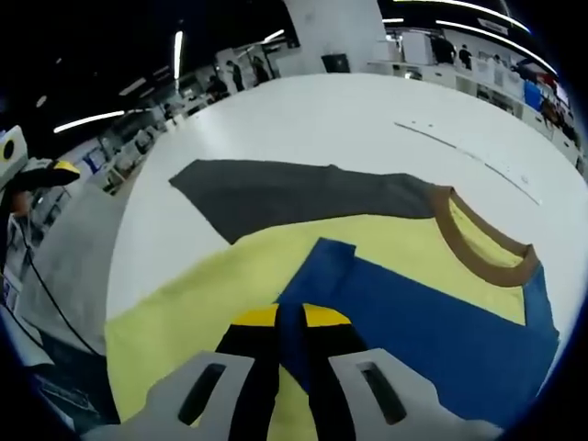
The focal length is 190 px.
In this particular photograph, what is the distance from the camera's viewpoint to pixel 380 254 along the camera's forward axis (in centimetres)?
13.6

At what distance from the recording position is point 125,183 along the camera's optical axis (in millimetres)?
3635

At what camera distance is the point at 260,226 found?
7.63 inches

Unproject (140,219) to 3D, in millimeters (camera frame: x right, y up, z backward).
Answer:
(-300, 4, -303)

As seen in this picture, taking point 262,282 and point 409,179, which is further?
point 409,179

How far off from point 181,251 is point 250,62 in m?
6.203

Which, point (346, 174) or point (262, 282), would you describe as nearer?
point (262, 282)

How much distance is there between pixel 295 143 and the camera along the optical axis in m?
0.307

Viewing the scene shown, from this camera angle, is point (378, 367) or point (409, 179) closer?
point (378, 367)

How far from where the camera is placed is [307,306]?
109 mm

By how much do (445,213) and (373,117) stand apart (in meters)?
0.271

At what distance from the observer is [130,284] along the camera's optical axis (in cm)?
18.9

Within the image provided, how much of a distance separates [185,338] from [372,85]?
0.814 metres

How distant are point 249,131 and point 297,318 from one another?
1.412ft

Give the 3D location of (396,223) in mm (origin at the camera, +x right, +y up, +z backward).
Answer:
(90, -2, -150)

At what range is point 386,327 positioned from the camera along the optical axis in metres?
0.099

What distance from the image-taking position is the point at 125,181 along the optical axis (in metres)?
3.754

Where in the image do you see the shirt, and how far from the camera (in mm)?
[220, 276], 161 mm
